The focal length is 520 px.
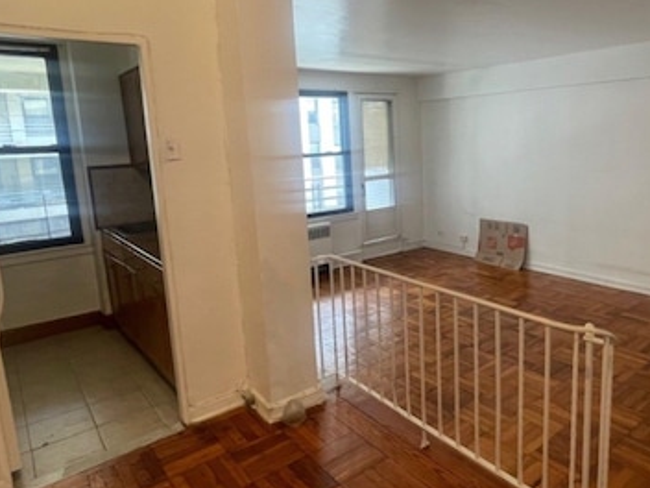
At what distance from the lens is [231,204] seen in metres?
2.73

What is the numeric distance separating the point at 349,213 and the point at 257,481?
4.42 metres

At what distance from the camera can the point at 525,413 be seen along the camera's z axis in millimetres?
2585

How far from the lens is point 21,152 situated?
4193 mm

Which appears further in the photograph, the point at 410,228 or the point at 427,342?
the point at 410,228

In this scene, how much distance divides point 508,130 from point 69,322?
465 cm

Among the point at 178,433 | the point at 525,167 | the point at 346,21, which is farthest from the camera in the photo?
the point at 525,167

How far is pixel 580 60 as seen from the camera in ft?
15.8

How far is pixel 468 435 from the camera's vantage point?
248 centimetres

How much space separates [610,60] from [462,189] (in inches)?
89.9

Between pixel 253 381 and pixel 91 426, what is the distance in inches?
34.1

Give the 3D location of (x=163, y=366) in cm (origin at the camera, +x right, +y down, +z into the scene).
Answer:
(-94, 74, 325)

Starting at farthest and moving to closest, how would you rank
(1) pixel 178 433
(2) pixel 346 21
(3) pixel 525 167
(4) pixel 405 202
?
(4) pixel 405 202, (3) pixel 525 167, (2) pixel 346 21, (1) pixel 178 433

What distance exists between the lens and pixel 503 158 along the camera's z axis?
19.1ft

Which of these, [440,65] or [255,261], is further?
[440,65]

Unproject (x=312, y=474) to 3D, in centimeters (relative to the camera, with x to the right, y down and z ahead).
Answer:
(-4, 102, 228)

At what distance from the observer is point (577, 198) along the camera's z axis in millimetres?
5076

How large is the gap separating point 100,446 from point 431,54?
4144mm

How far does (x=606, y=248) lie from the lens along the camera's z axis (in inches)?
191

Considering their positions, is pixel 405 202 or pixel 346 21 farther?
pixel 405 202

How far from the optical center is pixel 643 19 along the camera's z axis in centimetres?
343

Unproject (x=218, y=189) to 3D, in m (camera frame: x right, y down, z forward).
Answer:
(-0.50, -0.26, 2.70)

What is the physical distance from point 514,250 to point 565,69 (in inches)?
77.0
